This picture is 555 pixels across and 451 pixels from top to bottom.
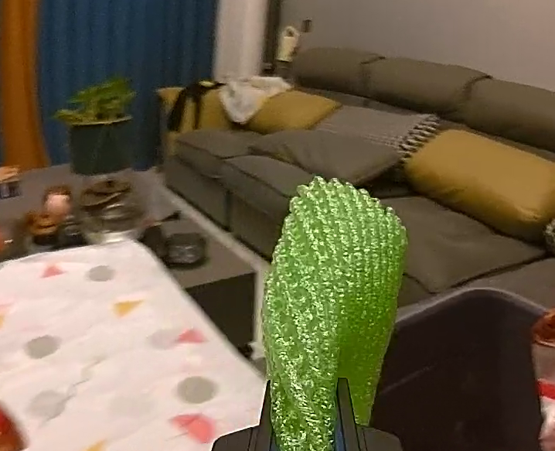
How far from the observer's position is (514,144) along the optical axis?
1733 millimetres

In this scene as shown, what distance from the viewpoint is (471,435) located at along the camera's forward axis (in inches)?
16.61

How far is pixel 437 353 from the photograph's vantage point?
15.45 inches

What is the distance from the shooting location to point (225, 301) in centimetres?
105.8

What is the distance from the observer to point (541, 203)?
138.2 cm

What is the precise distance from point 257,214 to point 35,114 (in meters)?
1.875

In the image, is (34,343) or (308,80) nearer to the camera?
(34,343)

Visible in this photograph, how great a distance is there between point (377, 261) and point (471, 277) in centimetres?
116.8

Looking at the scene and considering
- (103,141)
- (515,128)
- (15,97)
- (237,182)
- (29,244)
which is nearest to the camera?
(29,244)

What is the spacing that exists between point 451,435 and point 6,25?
3197mm

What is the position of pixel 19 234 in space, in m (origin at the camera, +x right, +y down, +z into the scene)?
(-0.688, 0.005, 1.125)

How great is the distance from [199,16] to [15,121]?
58.60 inches

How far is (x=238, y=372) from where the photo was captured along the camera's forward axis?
37.5cm

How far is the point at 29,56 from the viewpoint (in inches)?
103.70

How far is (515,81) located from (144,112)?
2.419 meters

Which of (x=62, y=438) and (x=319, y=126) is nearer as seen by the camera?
(x=62, y=438)

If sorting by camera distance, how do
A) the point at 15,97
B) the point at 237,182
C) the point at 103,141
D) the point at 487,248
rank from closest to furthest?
the point at 103,141
the point at 487,248
the point at 237,182
the point at 15,97

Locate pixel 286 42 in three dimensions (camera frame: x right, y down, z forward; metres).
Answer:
(0.049, -1.325, 3.225)

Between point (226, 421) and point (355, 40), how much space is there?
2761 millimetres

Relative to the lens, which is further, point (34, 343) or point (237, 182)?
point (237, 182)

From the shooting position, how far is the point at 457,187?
1631mm

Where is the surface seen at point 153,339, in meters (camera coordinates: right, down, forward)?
(-0.113, 0.101, 0.408)

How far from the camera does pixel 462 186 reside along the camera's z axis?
1612 millimetres
